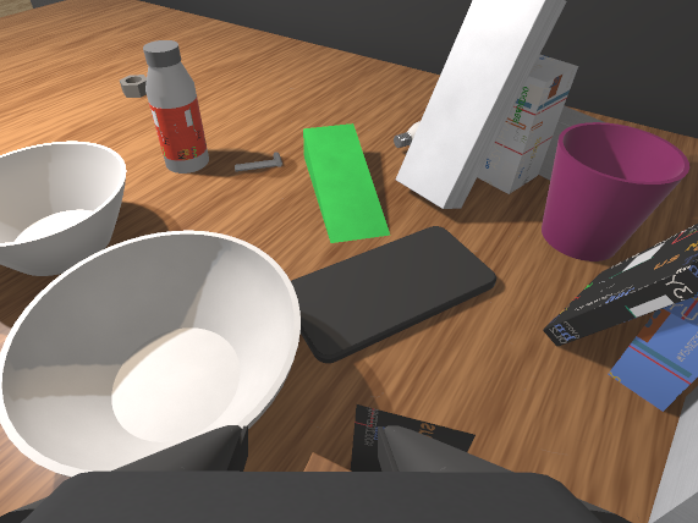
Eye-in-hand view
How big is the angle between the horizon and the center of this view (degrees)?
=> About 45 degrees.
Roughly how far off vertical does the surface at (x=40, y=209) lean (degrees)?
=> About 29 degrees.
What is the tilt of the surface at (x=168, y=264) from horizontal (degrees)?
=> About 60 degrees.
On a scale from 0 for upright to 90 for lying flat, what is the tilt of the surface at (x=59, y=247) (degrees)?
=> About 24 degrees.
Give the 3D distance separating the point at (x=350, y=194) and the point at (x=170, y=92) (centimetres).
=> About 18.3 cm.
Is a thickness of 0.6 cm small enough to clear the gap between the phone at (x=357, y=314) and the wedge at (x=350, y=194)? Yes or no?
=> Yes.
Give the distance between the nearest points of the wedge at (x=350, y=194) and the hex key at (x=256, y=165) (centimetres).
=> About 2.4 cm.
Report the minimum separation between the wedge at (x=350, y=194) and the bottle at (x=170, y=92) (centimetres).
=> About 9.9 cm.
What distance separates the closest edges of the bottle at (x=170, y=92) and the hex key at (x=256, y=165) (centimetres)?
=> About 3.2 cm.
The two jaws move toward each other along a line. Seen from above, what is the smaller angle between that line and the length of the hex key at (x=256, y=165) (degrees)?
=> About 13 degrees.
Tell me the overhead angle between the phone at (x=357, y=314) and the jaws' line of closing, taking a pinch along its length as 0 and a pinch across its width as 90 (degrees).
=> About 27 degrees.
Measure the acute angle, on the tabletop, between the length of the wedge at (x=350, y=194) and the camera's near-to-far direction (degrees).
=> About 16 degrees.
